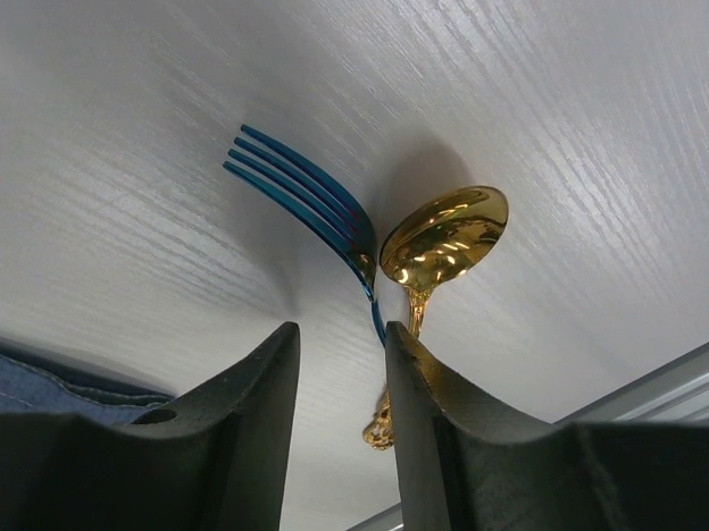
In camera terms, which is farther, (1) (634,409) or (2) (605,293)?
(1) (634,409)

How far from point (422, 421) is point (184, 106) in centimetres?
8.5

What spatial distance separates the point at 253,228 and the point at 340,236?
0.98 inches

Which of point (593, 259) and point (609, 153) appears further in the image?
point (593, 259)

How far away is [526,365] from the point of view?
0.198m

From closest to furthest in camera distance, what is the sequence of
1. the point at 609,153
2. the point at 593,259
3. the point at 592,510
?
the point at 592,510 < the point at 609,153 < the point at 593,259

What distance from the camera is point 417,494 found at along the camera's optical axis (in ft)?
0.272

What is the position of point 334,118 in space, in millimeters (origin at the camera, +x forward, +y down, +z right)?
(109, -36, -5)

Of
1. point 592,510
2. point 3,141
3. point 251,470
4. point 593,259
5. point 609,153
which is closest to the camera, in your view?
point 592,510

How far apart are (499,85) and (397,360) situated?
73 mm

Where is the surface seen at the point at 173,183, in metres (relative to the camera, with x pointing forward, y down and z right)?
(0.113, -0.021, -0.046)

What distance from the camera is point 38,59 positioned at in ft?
0.297

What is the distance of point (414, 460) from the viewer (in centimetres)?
8.7

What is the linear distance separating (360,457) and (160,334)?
0.439 ft

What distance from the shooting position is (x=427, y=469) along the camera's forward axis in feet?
0.241

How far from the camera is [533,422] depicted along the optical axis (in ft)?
0.234

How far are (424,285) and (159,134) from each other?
0.279ft

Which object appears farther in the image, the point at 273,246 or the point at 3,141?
the point at 273,246

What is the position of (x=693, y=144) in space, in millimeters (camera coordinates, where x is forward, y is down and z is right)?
(133, -36, 102)

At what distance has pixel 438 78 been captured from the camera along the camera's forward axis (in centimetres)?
10.7

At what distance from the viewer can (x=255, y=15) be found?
0.301ft

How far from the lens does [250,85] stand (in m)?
0.101

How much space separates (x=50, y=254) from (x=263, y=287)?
2.33 inches
